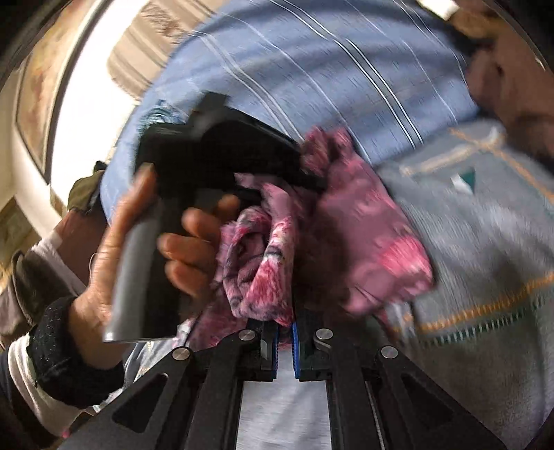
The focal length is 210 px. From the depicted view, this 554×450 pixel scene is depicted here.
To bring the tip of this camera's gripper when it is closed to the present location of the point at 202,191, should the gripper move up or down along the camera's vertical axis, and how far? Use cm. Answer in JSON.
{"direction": "up", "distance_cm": 6.8}

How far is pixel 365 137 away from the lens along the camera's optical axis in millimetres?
264

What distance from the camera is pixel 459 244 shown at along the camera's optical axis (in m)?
0.102

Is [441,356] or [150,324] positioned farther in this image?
[150,324]

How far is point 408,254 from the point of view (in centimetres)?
10.9

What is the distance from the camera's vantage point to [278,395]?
4.55 inches

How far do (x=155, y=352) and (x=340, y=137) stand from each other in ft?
1.451

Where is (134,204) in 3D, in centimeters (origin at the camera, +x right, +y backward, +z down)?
(-9.3, -11.3, -2.0)

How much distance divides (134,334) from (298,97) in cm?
33.9

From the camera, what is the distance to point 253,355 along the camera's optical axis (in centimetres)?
7.3

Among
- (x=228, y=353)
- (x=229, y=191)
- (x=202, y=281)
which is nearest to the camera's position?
(x=228, y=353)

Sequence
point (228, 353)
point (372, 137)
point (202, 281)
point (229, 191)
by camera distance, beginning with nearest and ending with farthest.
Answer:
1. point (228, 353)
2. point (202, 281)
3. point (229, 191)
4. point (372, 137)

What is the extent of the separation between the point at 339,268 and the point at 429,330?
0.235 ft

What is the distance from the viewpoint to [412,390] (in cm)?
4.7

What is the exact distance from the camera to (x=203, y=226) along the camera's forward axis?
126 mm

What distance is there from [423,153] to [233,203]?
0.778ft

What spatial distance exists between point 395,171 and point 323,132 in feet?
0.360

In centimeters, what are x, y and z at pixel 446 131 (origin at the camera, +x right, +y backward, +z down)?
(23.8, -20.6, -14.8)

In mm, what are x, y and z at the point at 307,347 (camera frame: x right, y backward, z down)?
(11, -76, 44)

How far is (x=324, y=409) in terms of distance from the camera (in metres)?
0.091

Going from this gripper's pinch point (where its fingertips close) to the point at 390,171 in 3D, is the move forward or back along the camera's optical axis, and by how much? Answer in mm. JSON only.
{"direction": "forward", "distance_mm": 97}

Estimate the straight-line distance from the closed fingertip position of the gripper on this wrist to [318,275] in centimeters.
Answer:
3.0

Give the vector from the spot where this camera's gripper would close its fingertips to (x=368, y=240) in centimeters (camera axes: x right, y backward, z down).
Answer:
(5.8, -0.5, -3.4)

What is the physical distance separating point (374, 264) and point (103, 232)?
957mm

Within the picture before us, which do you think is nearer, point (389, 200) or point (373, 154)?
point (389, 200)

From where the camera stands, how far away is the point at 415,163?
0.668 ft

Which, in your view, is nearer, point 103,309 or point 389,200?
point 103,309
